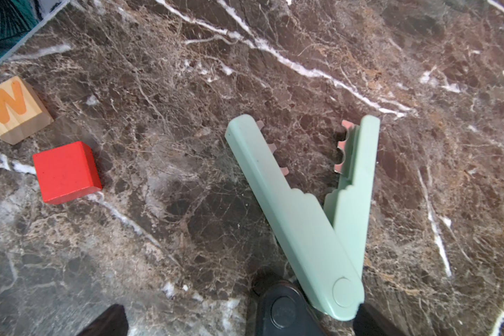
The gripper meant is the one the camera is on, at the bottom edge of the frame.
The left-right offset of the lettered wooden block located at [12, 108] with respect to the end effector is 5.7 inches to the left.
Measured along the approach axis, the fingertips are short of the red block located at [68, 178] by 2.8 inches.
In the gripper's frame, the lettered wooden block located at [12, 108] sits relative to its pointing line, up or down, at 2.4 inches up.
In the tool frame, the up-or-down offset from the tool line to the red block located at [68, 178] is 0.9 inches up.
The red block located at [68, 178] is positioned to the gripper's left.
